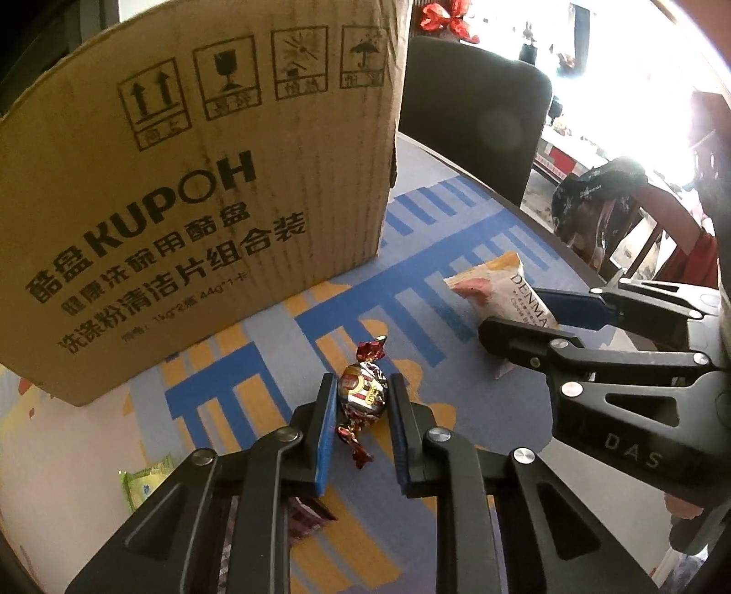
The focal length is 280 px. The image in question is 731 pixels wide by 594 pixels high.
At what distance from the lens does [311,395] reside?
0.127m

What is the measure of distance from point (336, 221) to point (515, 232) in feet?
0.494

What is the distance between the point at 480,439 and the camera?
4.55 inches

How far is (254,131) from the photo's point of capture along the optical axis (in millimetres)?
68

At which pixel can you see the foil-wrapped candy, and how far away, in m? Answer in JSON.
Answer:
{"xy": [362, 396], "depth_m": 0.108}

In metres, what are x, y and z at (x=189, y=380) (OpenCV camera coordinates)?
(-0.092, 0.037, 0.126)

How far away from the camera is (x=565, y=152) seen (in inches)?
45.87

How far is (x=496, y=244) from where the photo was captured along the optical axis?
0.600 feet

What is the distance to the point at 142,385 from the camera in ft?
0.397

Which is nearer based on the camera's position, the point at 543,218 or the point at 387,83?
the point at 387,83

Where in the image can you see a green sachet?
[146, 480]

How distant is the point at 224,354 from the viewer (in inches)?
5.31

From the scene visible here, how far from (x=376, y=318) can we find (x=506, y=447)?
0.316ft

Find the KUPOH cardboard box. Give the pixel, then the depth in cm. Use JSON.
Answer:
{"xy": [197, 183], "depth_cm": 7.1}

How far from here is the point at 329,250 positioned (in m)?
0.137

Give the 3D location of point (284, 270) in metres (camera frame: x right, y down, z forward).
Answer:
(-0.037, -0.019, 0.131)

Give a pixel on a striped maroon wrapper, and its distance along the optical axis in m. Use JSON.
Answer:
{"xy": [306, 517], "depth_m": 0.090}

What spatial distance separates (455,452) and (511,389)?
82 millimetres

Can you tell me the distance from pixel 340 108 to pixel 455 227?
136 mm

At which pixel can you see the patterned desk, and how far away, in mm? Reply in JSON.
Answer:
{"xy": [411, 293], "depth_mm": 158}

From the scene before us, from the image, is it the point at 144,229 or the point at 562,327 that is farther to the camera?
the point at 562,327

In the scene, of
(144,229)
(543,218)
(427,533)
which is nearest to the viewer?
(144,229)
